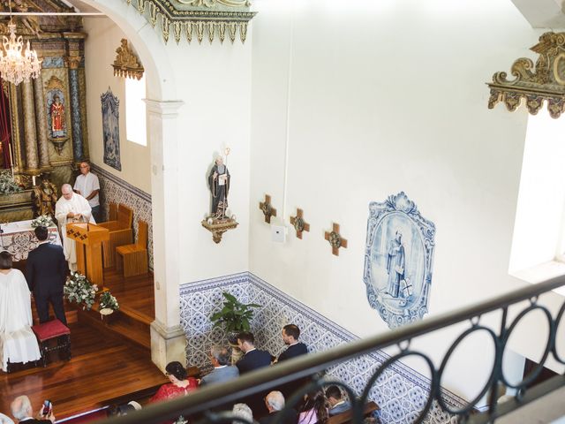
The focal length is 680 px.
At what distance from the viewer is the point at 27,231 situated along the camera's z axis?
1192cm

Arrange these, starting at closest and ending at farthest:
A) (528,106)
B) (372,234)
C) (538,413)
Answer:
(538,413), (528,106), (372,234)

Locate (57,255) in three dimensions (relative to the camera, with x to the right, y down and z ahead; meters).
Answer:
(-3.14, 0.61, 9.55)

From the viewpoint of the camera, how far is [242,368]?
782cm

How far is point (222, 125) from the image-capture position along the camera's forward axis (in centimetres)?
897

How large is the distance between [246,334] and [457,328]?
267 centimetres

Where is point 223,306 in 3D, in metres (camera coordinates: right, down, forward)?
(-0.82, 1.33, 9.58)

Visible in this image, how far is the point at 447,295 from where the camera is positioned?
6527 mm

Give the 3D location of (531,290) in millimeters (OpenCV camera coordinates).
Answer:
(1050, 330, 2893)

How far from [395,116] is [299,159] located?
178cm

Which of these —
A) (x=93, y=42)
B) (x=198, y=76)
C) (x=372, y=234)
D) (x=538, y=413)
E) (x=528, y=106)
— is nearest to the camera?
(x=538, y=413)

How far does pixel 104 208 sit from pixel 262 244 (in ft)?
18.7

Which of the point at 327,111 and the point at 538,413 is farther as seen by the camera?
the point at 327,111

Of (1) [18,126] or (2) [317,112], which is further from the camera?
(1) [18,126]

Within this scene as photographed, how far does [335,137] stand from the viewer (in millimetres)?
7703

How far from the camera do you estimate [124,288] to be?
11.2m

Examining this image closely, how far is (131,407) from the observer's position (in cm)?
722

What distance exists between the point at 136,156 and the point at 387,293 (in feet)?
20.8

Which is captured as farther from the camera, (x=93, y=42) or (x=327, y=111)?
(x=93, y=42)

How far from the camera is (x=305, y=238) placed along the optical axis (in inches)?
332

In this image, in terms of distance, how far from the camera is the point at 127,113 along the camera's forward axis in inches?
482

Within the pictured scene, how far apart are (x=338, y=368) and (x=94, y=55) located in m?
8.50

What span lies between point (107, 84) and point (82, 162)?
1.78 meters
